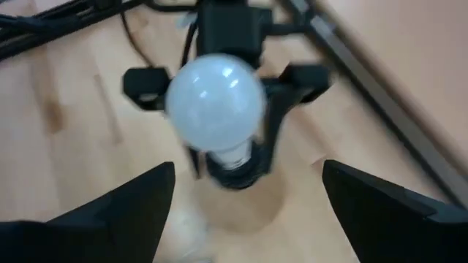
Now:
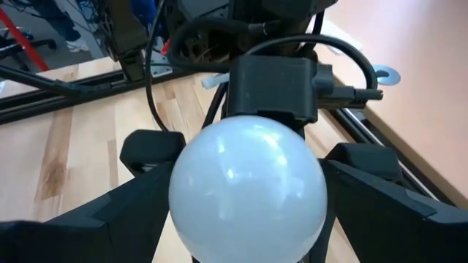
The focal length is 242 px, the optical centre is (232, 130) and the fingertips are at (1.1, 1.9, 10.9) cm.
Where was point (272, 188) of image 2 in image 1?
[228, 102]
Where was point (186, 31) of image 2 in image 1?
out of view
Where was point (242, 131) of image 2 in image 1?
[209, 68]
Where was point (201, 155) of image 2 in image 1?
[184, 87]
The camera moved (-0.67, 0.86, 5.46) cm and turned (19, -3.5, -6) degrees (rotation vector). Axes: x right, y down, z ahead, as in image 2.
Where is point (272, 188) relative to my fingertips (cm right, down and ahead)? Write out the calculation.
In image 1: (228, 102)
Lens distortion: small
Without the rotation = (228, 102) rotated by (-19, 3.5, 6) degrees = (242, 184)
Disparity in x = 242 - 272 = -30 px
Pixels from centre = 242 - 232 = 10 px
Depth = (focal length * move right - pixels from centre * move ahead) / disparity = (242 * (-0.67) - 10 * 5.46) / (-30) = (-162.14 - 54.6) / (-30) = -216.74 / (-30) = 7.2 cm
Right of the camera = (x - centre x) * depth / focal length = (272 - 232) * 7.2 / 242 = 1.2 cm
Down from the camera = (y - centre y) * depth / focal length = (188 - 130) * 7.2 / 242 = 1.7 cm
From the fingertips = (right, down, depth) - fingertips = (1.2, 1.7, 7.2) - (1.1, 1.9, 10.9) = (0.1, -0.2, -3.7) cm
Between the fingers? maybe
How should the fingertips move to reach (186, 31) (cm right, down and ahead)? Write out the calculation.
In image 1: out of view, so can't triangulate
Depth by eye ≈ 21.4 cm
Right of the camera ≈ -4.2 cm
Down from the camera ≈ -8.9 cm
From the fingertips = (right, down, depth) - fingertips = (-4.2, -8.9, 21.4) - (1.1, 1.9, 10.9) = (-5.3, -10.8, 10.5) cm
Between the fingers? no
